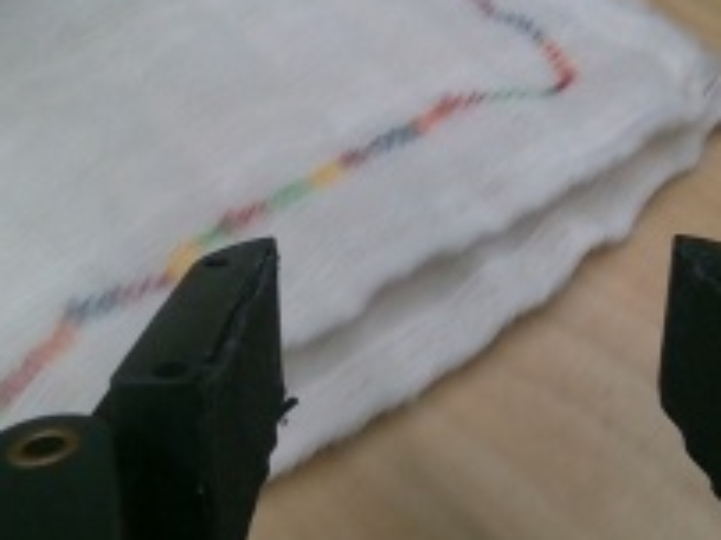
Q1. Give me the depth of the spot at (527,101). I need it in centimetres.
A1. roughly 18.4 centimetres

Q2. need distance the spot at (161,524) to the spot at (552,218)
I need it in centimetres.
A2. roughly 12.4 centimetres

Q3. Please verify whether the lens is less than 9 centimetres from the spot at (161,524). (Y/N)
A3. Y

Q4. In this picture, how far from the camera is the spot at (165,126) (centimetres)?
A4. roughly 18.3 centimetres

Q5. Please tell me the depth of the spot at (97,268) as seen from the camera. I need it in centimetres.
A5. roughly 16.7 centimetres

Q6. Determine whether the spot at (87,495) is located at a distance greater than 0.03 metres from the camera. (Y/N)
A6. Y

